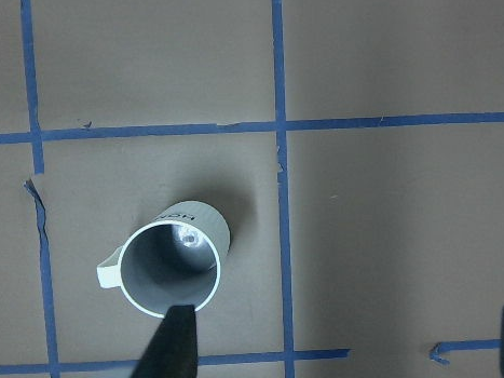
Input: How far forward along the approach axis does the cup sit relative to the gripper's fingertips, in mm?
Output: Around 329mm
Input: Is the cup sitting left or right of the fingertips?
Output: Left
